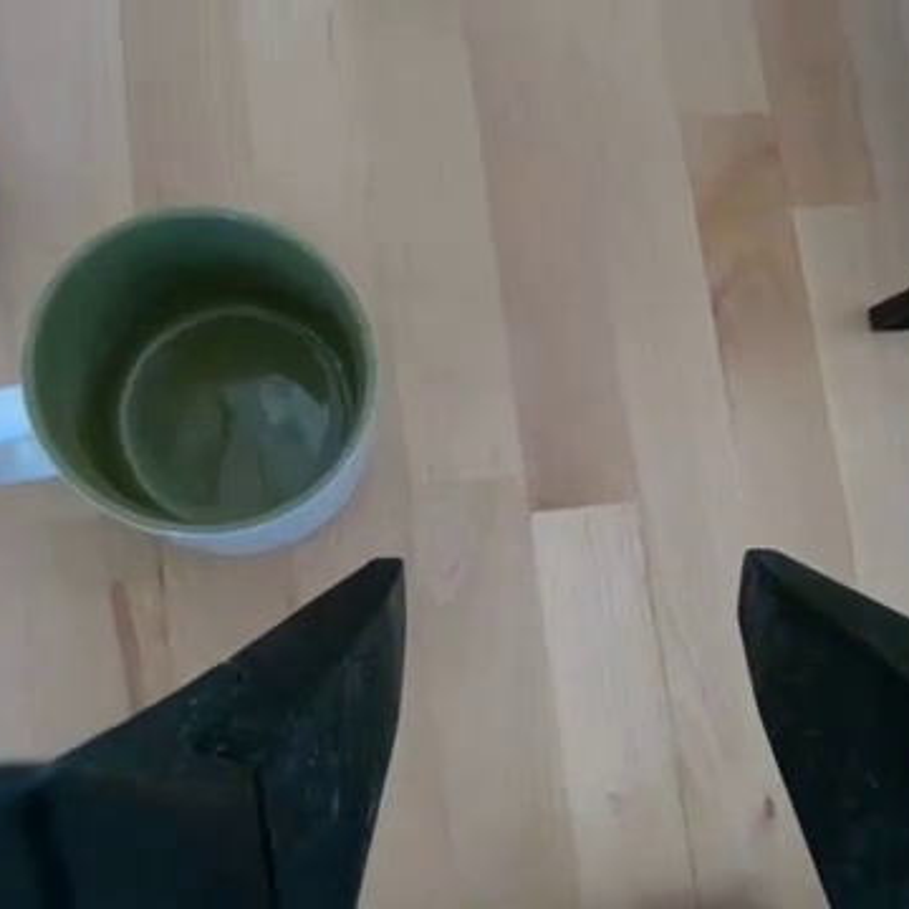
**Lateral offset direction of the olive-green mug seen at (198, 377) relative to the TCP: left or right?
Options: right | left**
left

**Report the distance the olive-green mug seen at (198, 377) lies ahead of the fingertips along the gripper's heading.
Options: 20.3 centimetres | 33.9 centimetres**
20.3 centimetres

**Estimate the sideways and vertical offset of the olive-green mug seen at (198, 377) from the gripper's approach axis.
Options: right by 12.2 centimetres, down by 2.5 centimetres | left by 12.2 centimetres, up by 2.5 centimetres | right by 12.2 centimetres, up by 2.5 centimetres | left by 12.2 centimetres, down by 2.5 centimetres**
left by 12.2 centimetres, down by 2.5 centimetres

